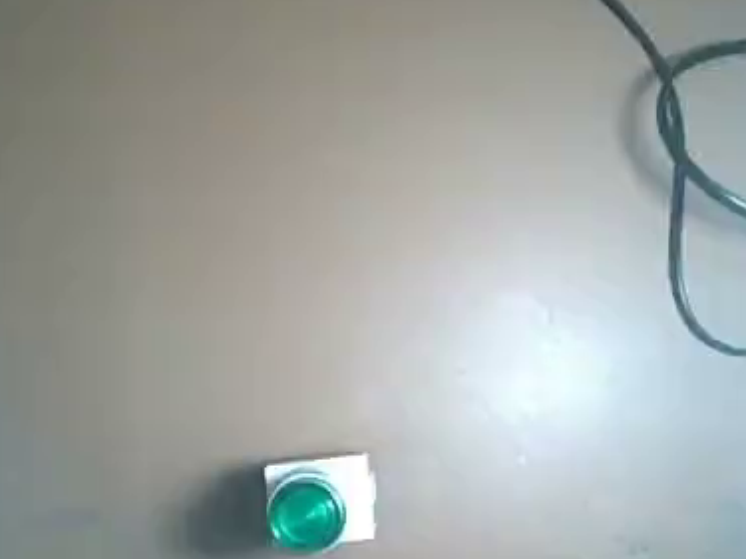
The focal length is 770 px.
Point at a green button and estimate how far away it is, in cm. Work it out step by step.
Pixel: (307, 508)
Endpoints: (269, 514), (345, 514)
Size in pixels = 345 - 269 = 76 px
Real size ≈ 2.4 cm
Depth = focal length * real size / size in pixels = 770 * 2.4 / 76 = 24.3 cm
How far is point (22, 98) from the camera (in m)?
0.315
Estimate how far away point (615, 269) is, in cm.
31.8
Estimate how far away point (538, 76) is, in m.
0.316
